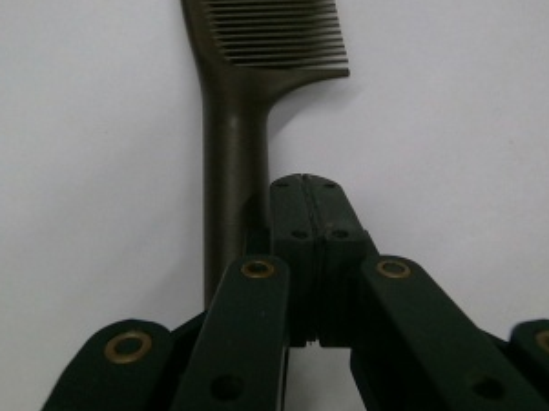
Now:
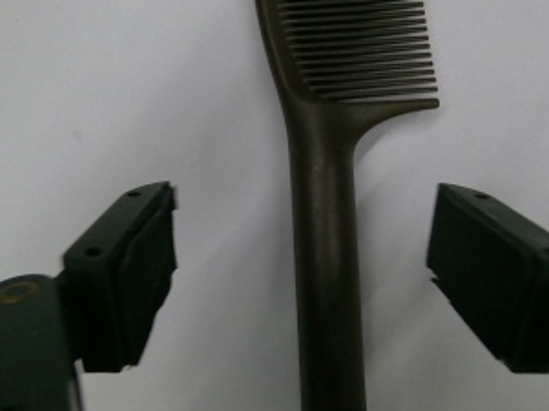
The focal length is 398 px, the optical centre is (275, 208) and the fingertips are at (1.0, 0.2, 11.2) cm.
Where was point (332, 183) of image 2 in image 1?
[244, 137]
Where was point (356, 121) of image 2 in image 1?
[269, 86]
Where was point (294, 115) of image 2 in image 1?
[210, 76]
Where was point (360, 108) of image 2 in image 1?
[273, 74]
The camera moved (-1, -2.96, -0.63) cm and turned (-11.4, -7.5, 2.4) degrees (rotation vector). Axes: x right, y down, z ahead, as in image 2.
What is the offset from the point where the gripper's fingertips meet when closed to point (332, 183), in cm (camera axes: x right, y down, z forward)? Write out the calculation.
Same point in image 1: (244, 137)
Lens distortion: small
With the camera's turn undone = (244, 137) rotated by (11.4, 7.5, -2.4) degrees = (291, 52)
Shift in y = 52 - 183 = -131 px
Pixels from centre = 52 - 208 = -156 px
Depth = (focal length * move down - pixels from centre * move ahead) / shift = (398 * (-2.96) - (-156) * (-0.63)) / (-131) = (-1178.08 - 98.28) / (-131) = -1276.36 / (-131) = 9.7 cm
Right of the camera = (x - centre x) * depth / focal length = (332 - 275) * 9.7 / 398 = 1.4 cm
Down from the camera = (y - centre y) * depth / focal length = (183 - 208) * 9.7 / 398 = -0.6 cm
Offset = (right, down, depth) - fingertips = (1.4, -0.6, 9.7) - (1.0, 0.2, 11.2) = (0.4, -0.8, -1.5) cm
If I closed now, would that point be between the fingertips? maybe
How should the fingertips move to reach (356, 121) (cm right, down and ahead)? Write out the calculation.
Same point in image 1: (269, 86)
Lens distortion: small
With the camera's turn undone = (269, 86) rotated by (11.4, 7.5, -2.4) degrees = (316, -9)
Shift in y = -9 - 121 = -130 px
Pixels from centre = -9 - 208 = -217 px
Depth = (focal length * move down - pixels from centre * move ahead) / shift = (398 * (-2.96) - (-217) * (-0.63)) / (-130) = (-1178.08 - 136.71) / (-130) = -1314.79 / (-130) = 10.1 cm
Right of the camera = (x - centre x) * depth / focal length = (356 - 275) * 10.1 / 398 = 2.1 cm
Down from the camera = (y - centre y) * depth / focal length = (121 - 208) * 10.1 / 398 = -2.2 cm
Offset = (right, down, depth) - fingertips = (2.1, -2.2, 10.1) - (1.0, 0.2, 11.2) = (1.1, -2.4, -1.1) cm
If I closed now, would that point be between the fingertips? no
